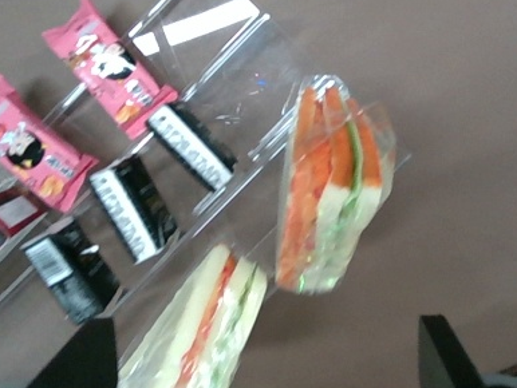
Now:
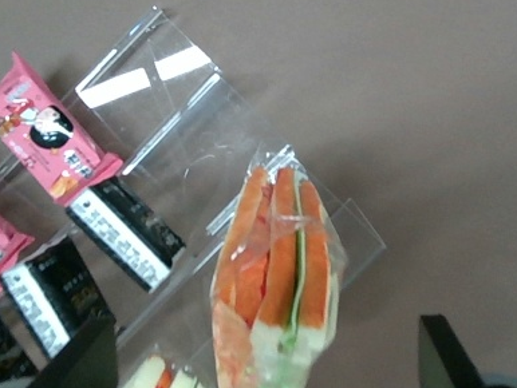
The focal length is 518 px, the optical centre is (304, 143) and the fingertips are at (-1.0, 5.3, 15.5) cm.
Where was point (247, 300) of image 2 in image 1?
[320, 171]
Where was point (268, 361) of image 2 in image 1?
[329, 229]
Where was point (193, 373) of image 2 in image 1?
[253, 259]
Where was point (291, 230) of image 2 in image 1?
[345, 124]
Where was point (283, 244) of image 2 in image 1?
[340, 135]
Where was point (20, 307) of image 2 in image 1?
[105, 205]
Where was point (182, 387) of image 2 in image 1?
[244, 270]
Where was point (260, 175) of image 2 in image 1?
[311, 93]
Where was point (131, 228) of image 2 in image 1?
[200, 139]
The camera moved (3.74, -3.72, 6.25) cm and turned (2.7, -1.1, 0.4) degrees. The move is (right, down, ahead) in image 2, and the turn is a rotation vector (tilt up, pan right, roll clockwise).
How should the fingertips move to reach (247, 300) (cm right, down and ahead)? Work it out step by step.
In image 1: (320, 171)
Lens distortion: small
Corrected for the turn = (320, 171) rotated by (-2.7, 1.1, -0.4) degrees = (330, 195)
Parallax in y = 195 − 300 = -105 px
Pixels from centre = 195 − 143 = 52 px
Depth = (focal length × move down − pixels from centre × move ahead) / parallax = (518 × (-3.72) − 52 × 6.25) / (-105) = (-1926.96 − 325) / (-105) = -2251.96 / (-105) = 21.4 cm
Right of the camera = (x − centre x) × depth / focal length = (247 − 304) × 21.4 / 518 = -2.4 cm
Down from the camera = (y − centre y) × depth / focal length = (300 − 143) × 21.4 / 518 = 6.5 cm
Offset = (right, down, depth) − fingertips = (-2.4, 6.5, 21.4) − (-1.0, 5.3, 15.5) = (-1.4, 1.2, 5.9) cm
Would closing now pinch that exact spot? no
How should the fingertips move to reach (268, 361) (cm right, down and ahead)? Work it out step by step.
In image 1: (329, 229)
Lens distortion: small
Corrected for the turn = (329, 229) rotated by (-2.7, 1.1, -0.4) degrees = (340, 254)
Parallax in y = 254 − 361 = -107 px
Pixels from centre = 254 − 143 = 111 px
Depth = (focal length × move down − pixels from centre × move ahead) / parallax = (518 × (-3.72) − 111 × 6.25) / (-107) = (-1926.96 − 693.75) / (-107) = -2620.71 / (-107) = 24.5 cm
Right of the camera = (x − centre x) × depth / focal length = (268 − 304) × 24.5 / 518 = -1.7 cm
Down from the camera = (y − centre y) × depth / focal length = (361 − 143) × 24.5 / 518 = 10.3 cm
Offset = (right, down, depth) − fingertips = (-1.7, 10.3, 24.5) − (-1.0, 5.3, 15.5) = (-0.7, 5.0, 9.0) cm
Would closing now pinch that exact spot? no
